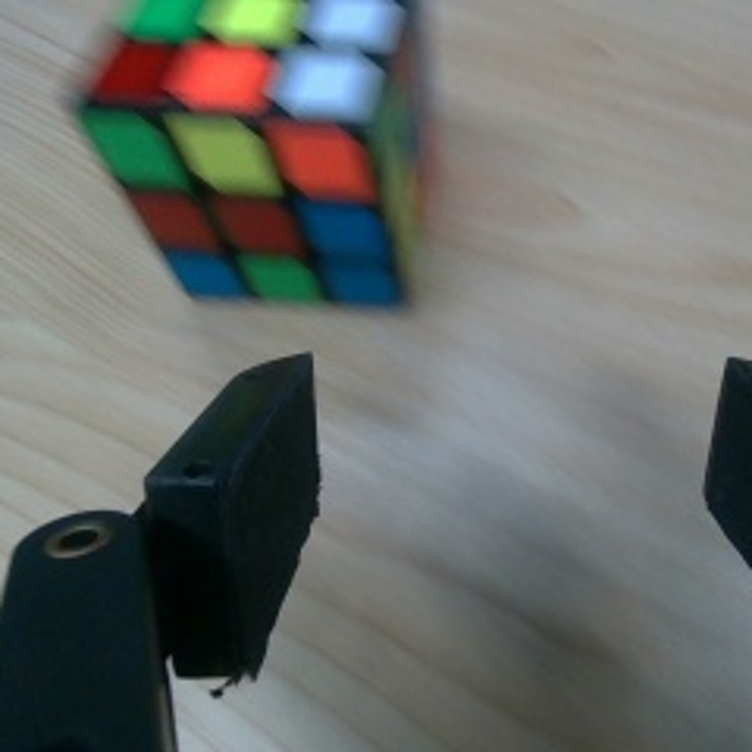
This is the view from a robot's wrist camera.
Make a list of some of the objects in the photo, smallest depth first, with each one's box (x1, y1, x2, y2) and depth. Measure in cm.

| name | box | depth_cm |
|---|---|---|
| colorful rubik's cube | [81, 0, 423, 304] | 12.1 |
| blue object | [298, 201, 392, 263] | 13.8 |
| blue object | [323, 263, 404, 307] | 15.3 |
| blue object | [166, 251, 248, 298] | 15.6 |

